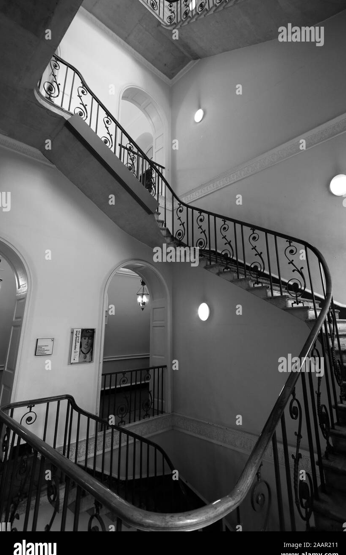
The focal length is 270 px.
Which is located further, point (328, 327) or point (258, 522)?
point (258, 522)

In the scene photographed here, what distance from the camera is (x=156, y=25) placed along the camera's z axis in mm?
7224

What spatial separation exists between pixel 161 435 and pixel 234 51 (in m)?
9.51

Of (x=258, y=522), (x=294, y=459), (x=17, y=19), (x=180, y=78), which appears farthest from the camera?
(x=180, y=78)

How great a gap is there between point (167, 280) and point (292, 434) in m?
3.97

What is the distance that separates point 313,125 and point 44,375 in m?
6.62

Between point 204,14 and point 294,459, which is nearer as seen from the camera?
point 294,459

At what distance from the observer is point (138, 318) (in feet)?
32.2

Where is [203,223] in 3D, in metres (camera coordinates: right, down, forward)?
(0.79, -1.37, 6.92)

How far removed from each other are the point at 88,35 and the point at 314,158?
6.32 m

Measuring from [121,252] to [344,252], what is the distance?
13.7ft

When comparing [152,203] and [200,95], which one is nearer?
[152,203]

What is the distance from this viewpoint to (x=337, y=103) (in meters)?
4.94

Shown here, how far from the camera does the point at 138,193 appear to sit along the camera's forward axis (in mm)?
4887

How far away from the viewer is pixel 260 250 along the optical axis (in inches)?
227

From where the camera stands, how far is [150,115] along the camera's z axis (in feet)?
28.1

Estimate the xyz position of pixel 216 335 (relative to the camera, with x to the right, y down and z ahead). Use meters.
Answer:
(0.88, 1.19, 5.59)

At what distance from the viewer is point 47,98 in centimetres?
393

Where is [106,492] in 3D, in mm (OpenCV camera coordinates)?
(-340, 1098, 1402)

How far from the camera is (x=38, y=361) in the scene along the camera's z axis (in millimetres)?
4350

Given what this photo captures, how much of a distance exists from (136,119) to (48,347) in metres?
9.71

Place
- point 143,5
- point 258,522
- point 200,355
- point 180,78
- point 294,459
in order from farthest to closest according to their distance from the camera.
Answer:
1. point 180,78
2. point 143,5
3. point 200,355
4. point 258,522
5. point 294,459

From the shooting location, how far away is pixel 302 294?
435 centimetres
